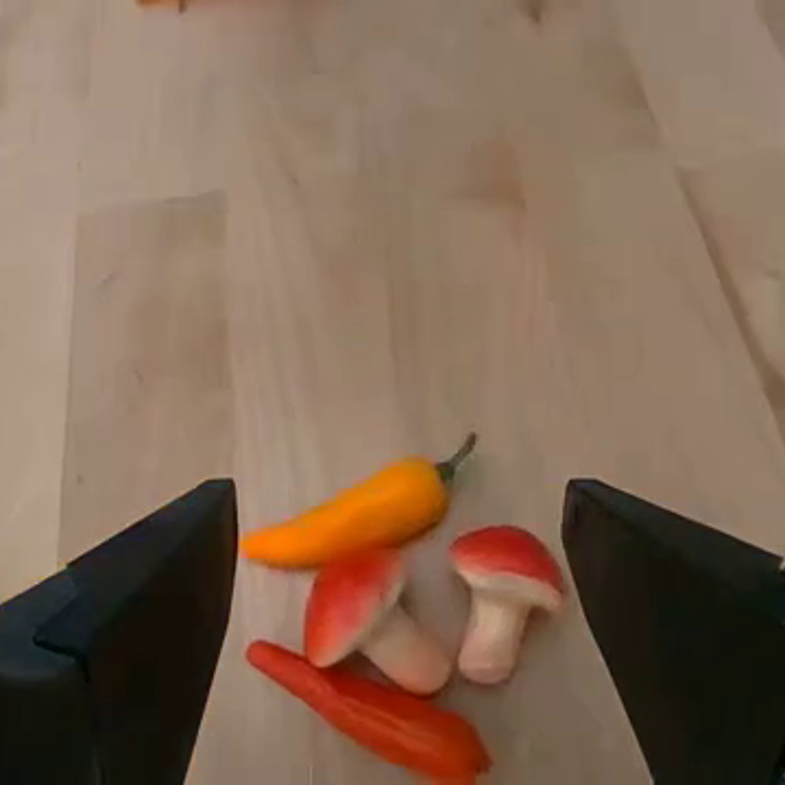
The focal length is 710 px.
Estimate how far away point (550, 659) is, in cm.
16.1
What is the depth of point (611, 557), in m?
0.093
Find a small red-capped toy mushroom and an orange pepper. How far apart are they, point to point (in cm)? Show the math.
Small red-capped toy mushroom: pixel (358, 620), depth ≈ 14.6 cm
Orange pepper: pixel (391, 509), depth ≈ 16.7 cm
Gap across the image ≈ 2.1 cm
Depth gap = 16.7 - 14.6 = 2.1 cm
Total distance = √(gap across the image² + depth gap²) = √(2.1² + 2.1²) = 3.0 cm
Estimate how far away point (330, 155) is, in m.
0.230
